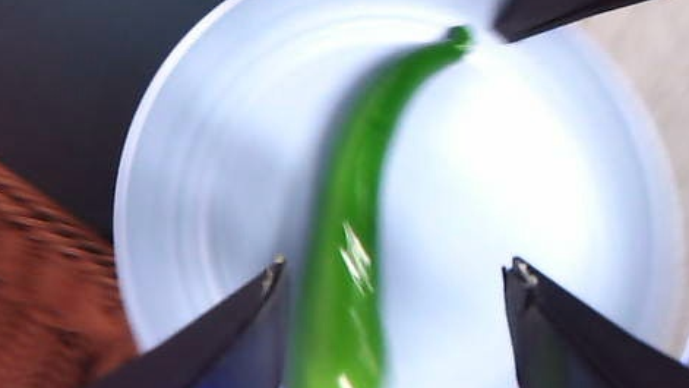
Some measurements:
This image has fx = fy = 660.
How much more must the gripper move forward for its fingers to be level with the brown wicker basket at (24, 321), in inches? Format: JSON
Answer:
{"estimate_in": 5.1}
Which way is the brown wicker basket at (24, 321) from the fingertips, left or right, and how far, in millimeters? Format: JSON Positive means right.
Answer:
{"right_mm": -163}
